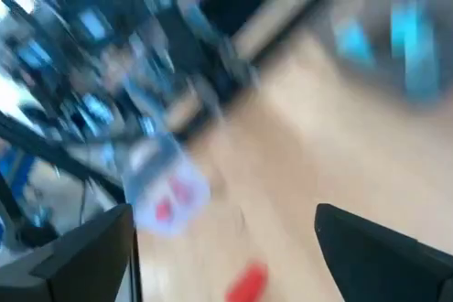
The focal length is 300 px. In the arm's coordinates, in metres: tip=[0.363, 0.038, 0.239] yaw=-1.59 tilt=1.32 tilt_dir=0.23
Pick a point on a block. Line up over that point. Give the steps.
Block: pixel (247, 287)
Where the gripper would land: below the image
Error right in the image: about -0.154 m
Error up in the image: about 0.104 m
Image right, in the arm's axes = (cos(yaw), sin(yaw)) = (cos(-1.59), sin(-1.59)) = (-0.019, -1.000)
Image up, in the arm's axes = (-sin(yaw), cos(yaw)) = (1.000, -0.019)
Move = error right * image right + error up * image up = -0.154 * (-0.019, -1.000) + 0.104 * (1.000, -0.019) = (0.107, 0.152) m
Target = tip + move = (0.363, 0.038) + (0.107, 0.152) = (0.470, 0.190) m
Length of the move = sqrt(0.107^2 + 0.152^2) = 0.186 m
Lined up before the move (within 0.02 m)? 0.186 >= 0.02, so no
